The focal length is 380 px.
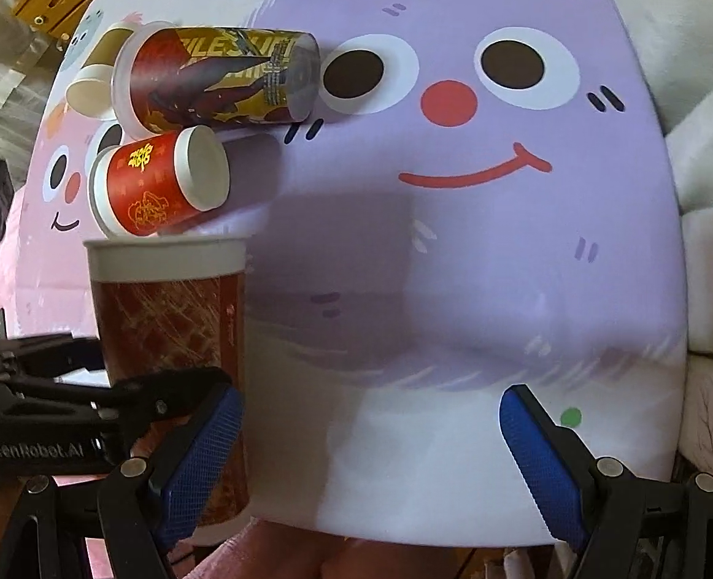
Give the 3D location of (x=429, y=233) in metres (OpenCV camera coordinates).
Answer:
(0.042, -0.032, 0.215)

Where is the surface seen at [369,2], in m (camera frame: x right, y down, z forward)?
(0.008, -0.228, 0.235)

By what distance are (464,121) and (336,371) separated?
174 millimetres

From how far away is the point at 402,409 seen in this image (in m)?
0.214

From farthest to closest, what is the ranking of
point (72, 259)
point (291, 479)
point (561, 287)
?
point (72, 259) > point (291, 479) > point (561, 287)

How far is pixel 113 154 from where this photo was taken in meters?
0.219

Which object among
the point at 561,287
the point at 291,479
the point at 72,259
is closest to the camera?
the point at 561,287

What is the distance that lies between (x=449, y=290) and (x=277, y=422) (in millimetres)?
139

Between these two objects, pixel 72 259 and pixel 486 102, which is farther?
pixel 72 259

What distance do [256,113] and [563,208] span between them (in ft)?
0.644

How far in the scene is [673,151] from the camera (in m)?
0.168

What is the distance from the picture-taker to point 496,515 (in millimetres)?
196

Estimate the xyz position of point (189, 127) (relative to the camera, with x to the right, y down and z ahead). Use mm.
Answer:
(-117, -114, 229)

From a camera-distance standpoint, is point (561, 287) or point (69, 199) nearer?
point (561, 287)

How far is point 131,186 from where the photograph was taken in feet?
0.706

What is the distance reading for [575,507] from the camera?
6.1cm

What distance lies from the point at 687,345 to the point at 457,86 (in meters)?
0.225

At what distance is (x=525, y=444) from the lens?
3.64 inches

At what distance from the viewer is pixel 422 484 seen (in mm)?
208

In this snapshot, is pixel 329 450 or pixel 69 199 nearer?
pixel 329 450

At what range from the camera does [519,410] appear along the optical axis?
0.098m

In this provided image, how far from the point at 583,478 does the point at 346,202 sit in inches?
7.81

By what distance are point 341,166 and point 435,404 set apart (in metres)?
0.157
